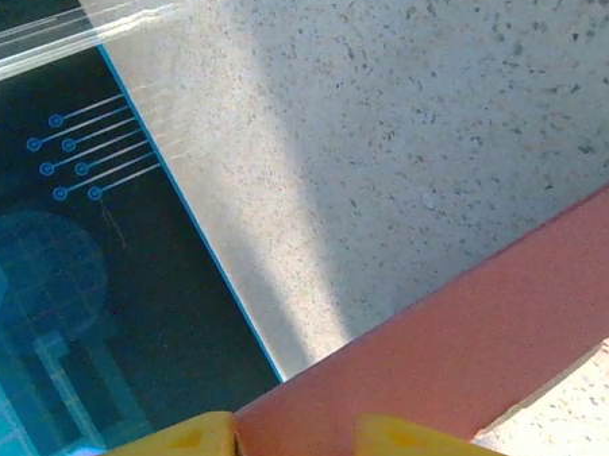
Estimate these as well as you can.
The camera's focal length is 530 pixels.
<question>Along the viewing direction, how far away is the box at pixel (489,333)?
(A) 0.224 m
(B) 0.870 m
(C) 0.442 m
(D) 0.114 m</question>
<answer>D</answer>
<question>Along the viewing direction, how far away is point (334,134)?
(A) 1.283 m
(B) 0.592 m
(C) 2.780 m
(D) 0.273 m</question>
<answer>D</answer>
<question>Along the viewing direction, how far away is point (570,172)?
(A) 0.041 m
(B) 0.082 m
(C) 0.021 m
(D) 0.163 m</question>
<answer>D</answer>
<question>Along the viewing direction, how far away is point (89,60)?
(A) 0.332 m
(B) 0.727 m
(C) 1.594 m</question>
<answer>B</answer>
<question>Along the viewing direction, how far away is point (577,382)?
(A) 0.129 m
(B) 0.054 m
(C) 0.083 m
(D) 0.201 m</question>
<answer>D</answer>
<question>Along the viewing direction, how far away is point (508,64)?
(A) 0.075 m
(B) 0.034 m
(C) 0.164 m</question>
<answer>C</answer>
